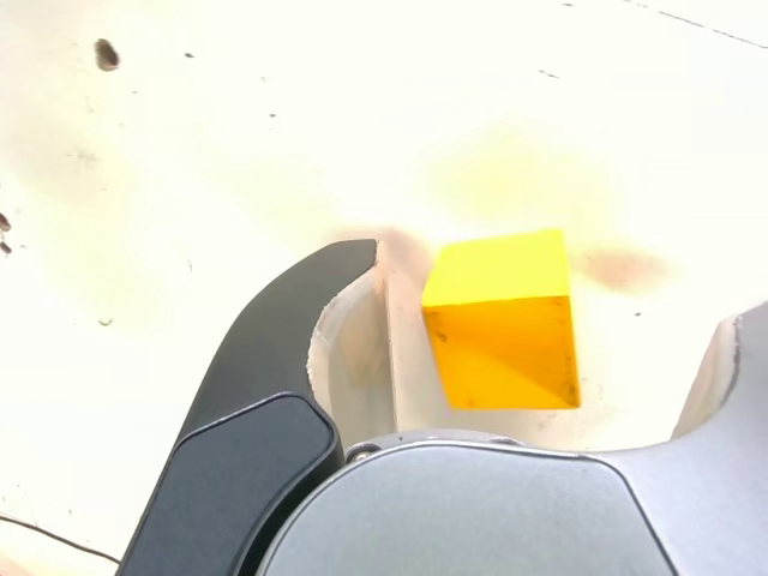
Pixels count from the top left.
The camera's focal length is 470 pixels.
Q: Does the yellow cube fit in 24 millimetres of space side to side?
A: No.
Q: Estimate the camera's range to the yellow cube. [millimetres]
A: Approx. 129 millimetres.
